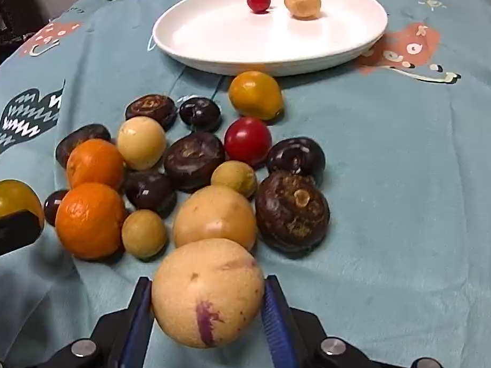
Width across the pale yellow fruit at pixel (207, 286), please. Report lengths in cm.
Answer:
3.8
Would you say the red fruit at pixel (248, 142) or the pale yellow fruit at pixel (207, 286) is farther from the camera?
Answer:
red fruit
